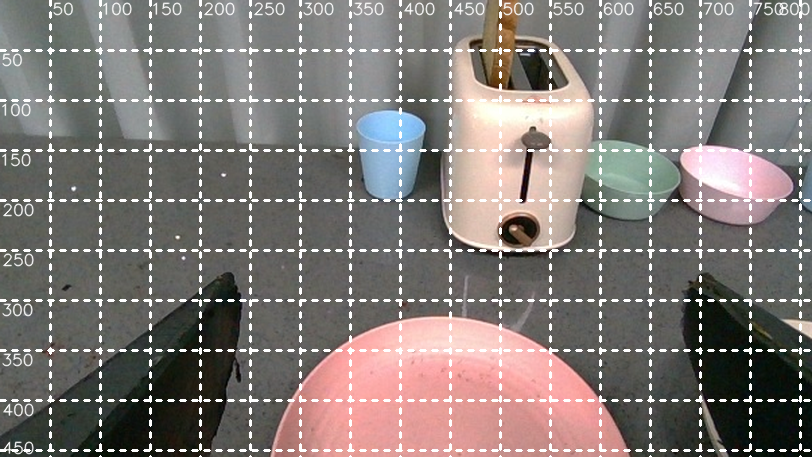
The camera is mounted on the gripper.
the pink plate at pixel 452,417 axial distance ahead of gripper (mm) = 175
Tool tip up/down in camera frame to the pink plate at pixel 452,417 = down
